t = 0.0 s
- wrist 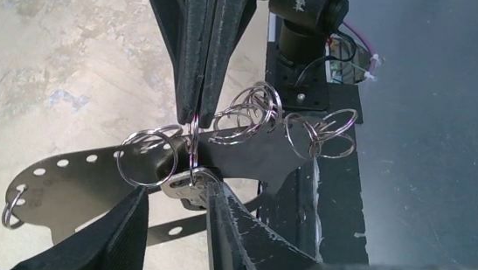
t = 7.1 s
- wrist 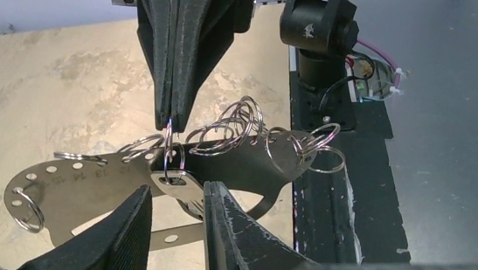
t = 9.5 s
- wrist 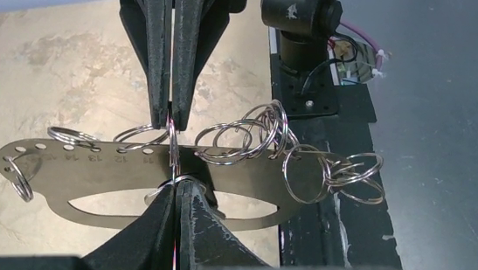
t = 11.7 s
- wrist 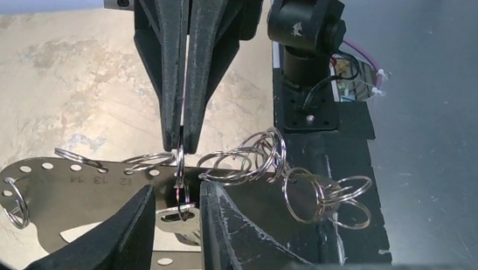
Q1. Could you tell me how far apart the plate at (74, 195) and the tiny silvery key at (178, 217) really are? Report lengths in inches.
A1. Between the plate at (74, 195) and the tiny silvery key at (178, 217), the distance is 1.9 inches.

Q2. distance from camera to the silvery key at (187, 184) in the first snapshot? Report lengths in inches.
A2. From the lens, the silvery key at (187, 184) in the first snapshot is about 6.1 inches away.

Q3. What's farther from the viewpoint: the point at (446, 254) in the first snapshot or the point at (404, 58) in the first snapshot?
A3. Comparing the point at (446, 254) in the first snapshot with the point at (404, 58) in the first snapshot, the object at greater depth is the point at (404, 58) in the first snapshot.

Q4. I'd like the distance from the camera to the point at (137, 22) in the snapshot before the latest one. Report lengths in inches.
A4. The estimated depth of the point at (137, 22) in the snapshot before the latest one from the camera is 6.2 inches.

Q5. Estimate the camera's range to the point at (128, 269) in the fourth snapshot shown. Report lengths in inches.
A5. The picture puts the point at (128, 269) in the fourth snapshot shown at a depth of 3.4 inches.

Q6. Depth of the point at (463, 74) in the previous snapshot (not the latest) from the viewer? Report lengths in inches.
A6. The picture puts the point at (463, 74) in the previous snapshot (not the latest) at a depth of 20.0 inches.

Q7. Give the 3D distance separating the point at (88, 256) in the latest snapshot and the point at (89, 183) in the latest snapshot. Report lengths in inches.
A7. Going straight from the point at (88, 256) in the latest snapshot to the point at (89, 183) in the latest snapshot covers 3.4 inches.

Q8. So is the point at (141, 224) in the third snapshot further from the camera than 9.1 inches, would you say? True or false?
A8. False

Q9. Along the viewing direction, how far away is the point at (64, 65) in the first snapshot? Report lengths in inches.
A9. The point at (64, 65) in the first snapshot lies at roughly 20.8 inches from the camera.

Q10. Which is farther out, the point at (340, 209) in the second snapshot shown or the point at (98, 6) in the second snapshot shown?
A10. As for the point at (340, 209) in the second snapshot shown and the point at (98, 6) in the second snapshot shown, the farther away is the point at (98, 6) in the second snapshot shown.

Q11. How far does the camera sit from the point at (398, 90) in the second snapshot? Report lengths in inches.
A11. Relative to the camera, the point at (398, 90) in the second snapshot sits at a depth of 21.1 inches.

